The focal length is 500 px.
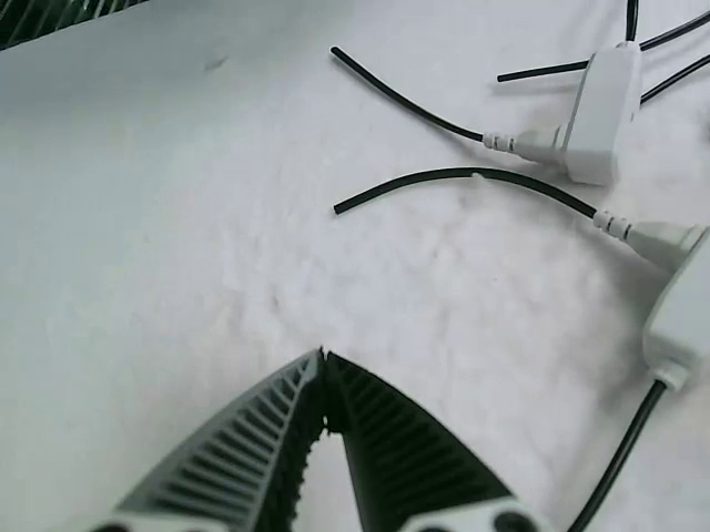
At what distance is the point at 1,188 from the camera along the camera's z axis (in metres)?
0.354

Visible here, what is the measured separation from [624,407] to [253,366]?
14.6 centimetres

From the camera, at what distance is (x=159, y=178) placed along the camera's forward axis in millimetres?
306

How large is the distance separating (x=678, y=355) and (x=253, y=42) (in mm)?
315

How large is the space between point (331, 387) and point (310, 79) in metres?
0.239

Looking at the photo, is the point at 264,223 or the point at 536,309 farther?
the point at 264,223

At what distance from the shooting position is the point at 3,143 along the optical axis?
38.4 centimetres

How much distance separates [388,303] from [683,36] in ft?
0.626

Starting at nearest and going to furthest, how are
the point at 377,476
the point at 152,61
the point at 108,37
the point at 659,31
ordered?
the point at 377,476 < the point at 659,31 < the point at 152,61 < the point at 108,37

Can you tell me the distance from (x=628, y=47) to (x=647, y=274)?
0.091m

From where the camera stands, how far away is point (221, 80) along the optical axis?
1.108 feet

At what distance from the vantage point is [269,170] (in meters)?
0.281

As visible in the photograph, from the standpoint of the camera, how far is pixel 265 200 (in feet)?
0.887

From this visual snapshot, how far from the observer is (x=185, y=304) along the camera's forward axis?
252 millimetres

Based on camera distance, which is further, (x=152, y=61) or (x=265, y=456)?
(x=152, y=61)

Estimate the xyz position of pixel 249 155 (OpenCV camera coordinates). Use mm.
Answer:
(-62, -66, 292)

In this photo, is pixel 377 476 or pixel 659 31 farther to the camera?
pixel 659 31

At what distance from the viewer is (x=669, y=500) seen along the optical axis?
0.155 m

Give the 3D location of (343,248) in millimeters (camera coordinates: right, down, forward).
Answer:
(-6, -9, 239)

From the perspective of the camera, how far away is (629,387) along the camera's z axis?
6.86 inches

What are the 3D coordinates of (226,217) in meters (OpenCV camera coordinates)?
(-0.070, -0.027, 0.272)

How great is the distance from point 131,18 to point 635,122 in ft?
1.307

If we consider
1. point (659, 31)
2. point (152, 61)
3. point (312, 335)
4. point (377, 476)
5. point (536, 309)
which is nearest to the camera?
point (377, 476)
